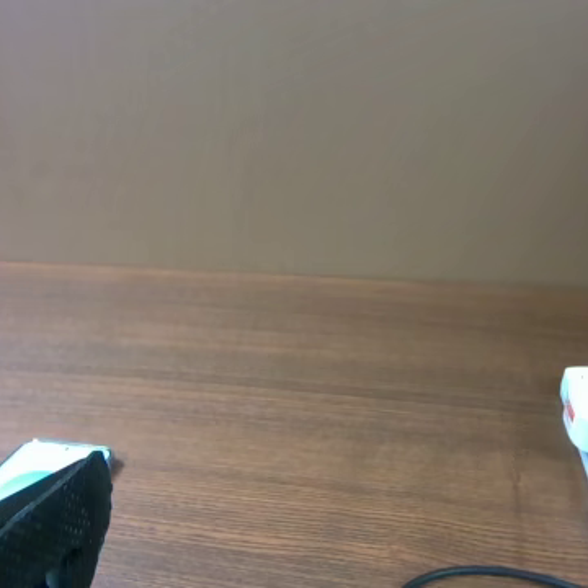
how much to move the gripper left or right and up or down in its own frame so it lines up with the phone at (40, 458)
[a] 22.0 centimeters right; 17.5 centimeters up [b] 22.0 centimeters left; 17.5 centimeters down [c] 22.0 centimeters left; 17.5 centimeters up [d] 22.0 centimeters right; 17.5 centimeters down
[b]
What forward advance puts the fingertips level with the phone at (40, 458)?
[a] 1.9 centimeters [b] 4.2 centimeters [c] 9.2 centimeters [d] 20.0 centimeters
[d]
